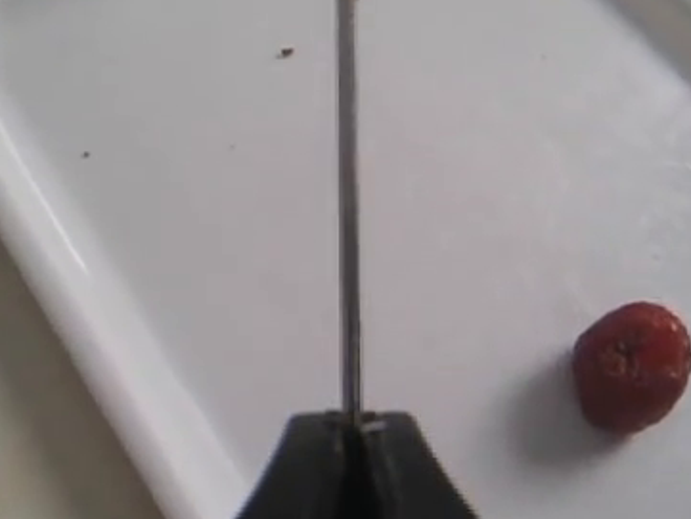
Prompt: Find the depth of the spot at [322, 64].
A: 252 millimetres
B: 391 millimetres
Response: A

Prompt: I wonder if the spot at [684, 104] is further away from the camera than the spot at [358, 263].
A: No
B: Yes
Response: B

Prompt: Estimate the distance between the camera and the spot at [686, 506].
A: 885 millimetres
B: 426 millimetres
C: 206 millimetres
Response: C

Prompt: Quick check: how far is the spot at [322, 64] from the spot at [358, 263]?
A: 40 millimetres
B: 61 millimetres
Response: B

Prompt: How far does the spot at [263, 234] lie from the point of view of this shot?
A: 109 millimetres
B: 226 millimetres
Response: B

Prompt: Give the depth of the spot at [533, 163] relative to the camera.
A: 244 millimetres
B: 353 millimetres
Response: A

